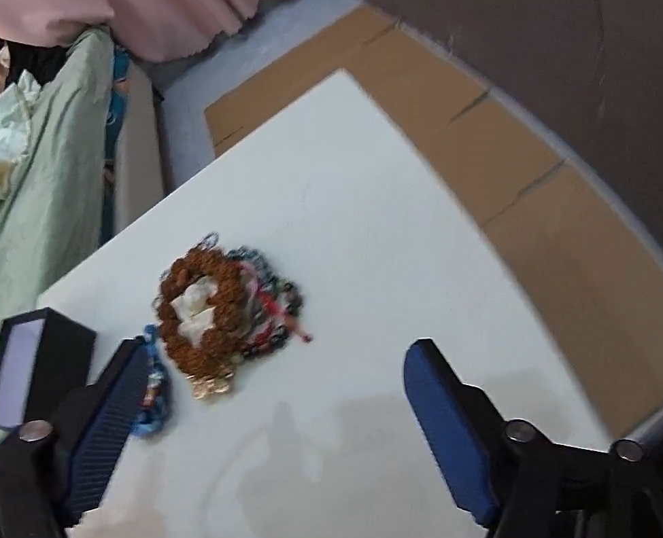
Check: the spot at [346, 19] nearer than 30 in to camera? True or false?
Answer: False.
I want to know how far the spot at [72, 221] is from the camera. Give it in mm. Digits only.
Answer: 589
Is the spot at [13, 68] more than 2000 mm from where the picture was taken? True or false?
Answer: False.
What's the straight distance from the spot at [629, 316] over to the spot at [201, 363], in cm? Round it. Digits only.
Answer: 61
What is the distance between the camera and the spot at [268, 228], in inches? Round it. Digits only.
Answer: 12
